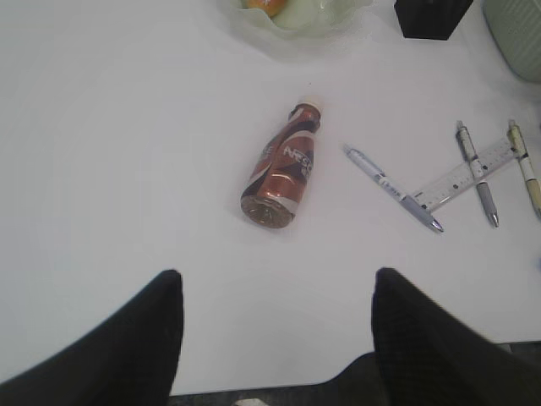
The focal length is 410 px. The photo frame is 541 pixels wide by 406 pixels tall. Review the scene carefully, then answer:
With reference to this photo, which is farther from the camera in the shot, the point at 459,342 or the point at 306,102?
the point at 306,102

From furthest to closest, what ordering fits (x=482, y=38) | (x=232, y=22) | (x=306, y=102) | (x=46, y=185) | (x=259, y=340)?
(x=482, y=38)
(x=232, y=22)
(x=306, y=102)
(x=46, y=185)
(x=259, y=340)

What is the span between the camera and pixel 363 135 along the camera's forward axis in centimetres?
52.3

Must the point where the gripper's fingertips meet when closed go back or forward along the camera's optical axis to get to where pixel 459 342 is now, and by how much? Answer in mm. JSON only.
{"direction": "back", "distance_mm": 40}

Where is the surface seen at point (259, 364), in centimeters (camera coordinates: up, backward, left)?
(-16.0, -38.3, 1.1)

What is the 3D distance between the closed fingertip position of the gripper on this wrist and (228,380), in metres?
0.291

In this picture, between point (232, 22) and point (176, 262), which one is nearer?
point (176, 262)

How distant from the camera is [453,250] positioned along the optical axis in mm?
467

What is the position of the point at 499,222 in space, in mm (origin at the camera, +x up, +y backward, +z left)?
(-39, -492, -268)

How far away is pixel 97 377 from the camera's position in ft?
0.225

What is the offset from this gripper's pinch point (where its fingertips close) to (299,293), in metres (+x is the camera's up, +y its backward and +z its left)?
(-0.073, -0.298, -0.027)

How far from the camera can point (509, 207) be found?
505 millimetres

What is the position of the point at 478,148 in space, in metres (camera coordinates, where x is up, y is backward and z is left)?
(0.053, -0.541, -0.268)

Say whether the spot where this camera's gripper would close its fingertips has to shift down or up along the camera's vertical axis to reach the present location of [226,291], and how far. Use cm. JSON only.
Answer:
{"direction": "down", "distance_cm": 6.8}

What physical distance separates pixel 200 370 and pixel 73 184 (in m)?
0.227

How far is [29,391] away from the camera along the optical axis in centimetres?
6.4

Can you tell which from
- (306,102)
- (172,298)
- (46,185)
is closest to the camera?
(172,298)

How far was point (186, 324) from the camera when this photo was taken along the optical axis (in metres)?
0.389

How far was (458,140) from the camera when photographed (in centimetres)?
54.2

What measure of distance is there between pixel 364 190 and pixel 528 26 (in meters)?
0.337

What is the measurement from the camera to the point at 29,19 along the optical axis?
1.729 ft

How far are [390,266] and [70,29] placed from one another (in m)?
0.482

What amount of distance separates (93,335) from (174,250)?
0.342m

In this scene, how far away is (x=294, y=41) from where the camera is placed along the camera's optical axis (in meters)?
0.581

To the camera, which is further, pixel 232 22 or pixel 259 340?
pixel 232 22

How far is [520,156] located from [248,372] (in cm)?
42.6

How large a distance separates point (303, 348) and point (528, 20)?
20.50 inches
